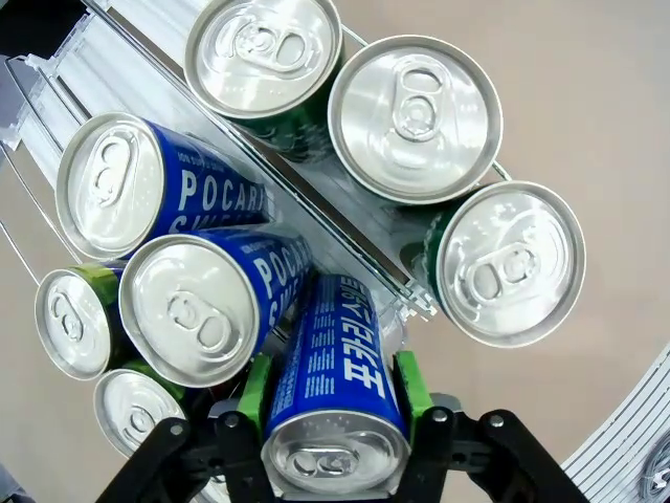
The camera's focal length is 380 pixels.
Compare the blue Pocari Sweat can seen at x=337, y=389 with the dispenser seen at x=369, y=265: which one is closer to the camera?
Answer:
Closer: the blue Pocari Sweat can
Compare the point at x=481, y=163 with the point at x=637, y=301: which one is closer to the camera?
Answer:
Closer: the point at x=481, y=163
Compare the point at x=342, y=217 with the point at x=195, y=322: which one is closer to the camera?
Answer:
Closer: the point at x=195, y=322
